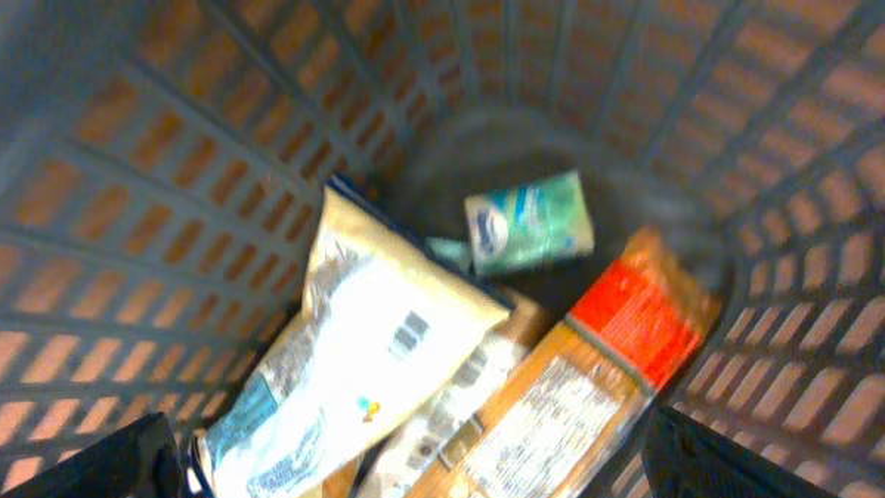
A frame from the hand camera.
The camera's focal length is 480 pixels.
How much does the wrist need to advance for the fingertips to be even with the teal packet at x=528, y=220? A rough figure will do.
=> around 0.22 meters
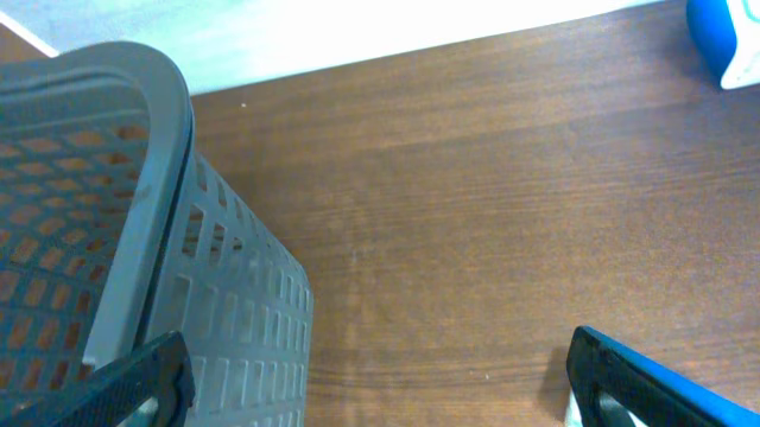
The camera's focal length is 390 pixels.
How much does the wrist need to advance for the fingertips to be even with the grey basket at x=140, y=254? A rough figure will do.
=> around 0.05 meters
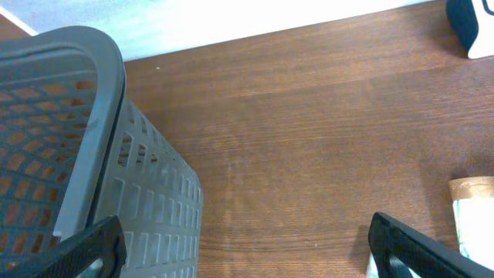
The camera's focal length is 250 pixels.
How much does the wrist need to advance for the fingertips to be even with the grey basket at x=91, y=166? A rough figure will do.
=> around 0.05 meters
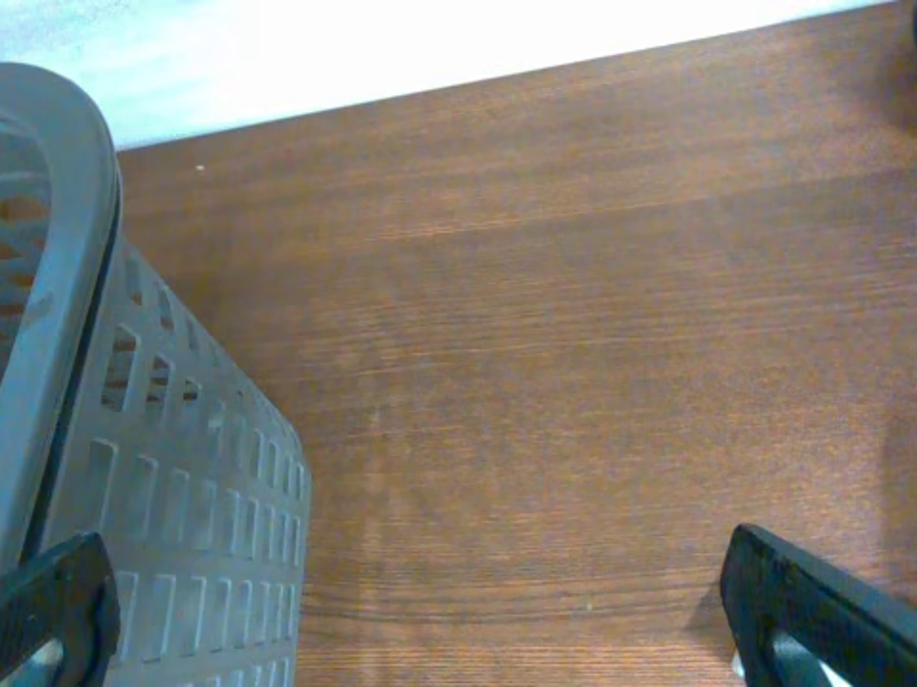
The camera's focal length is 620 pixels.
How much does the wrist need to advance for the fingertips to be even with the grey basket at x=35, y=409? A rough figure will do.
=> around 0.05 meters
